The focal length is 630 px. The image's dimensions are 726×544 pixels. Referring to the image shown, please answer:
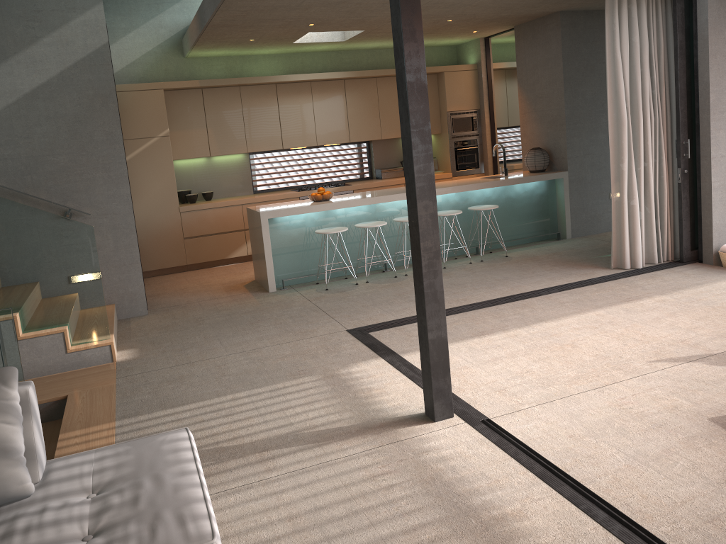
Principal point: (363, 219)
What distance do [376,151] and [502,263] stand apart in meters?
3.57

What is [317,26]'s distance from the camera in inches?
293

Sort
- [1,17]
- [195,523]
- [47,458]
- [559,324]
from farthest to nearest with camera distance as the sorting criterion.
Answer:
[1,17]
[559,324]
[47,458]
[195,523]

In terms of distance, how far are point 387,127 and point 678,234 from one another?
4.56 metres

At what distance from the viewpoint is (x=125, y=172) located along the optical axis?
6.30 m

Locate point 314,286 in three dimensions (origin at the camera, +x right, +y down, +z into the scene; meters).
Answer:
(-0.55, 0.75, 7.03)

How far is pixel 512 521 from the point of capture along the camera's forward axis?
257cm

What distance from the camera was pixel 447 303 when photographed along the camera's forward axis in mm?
5844

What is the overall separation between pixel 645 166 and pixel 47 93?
5972 mm

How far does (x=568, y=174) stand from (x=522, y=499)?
243 inches

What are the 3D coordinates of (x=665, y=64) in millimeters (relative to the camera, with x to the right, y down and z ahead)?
(3087, -1581, 6397)

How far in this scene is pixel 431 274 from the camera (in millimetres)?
3412

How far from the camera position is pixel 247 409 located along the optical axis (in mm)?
3915

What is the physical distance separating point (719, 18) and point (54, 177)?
665 cm

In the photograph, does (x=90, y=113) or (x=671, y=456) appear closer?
(x=671, y=456)

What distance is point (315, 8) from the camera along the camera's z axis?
6.42 metres

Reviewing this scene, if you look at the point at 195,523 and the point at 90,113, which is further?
the point at 90,113

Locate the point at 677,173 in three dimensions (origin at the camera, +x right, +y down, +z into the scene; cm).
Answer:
(328, -48, 653)

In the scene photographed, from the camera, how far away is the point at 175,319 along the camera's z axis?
6192 mm

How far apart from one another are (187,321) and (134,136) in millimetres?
3231

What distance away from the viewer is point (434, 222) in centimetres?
339

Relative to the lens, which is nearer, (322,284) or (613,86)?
(613,86)

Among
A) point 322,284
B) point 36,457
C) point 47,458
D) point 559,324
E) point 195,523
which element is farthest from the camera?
point 322,284
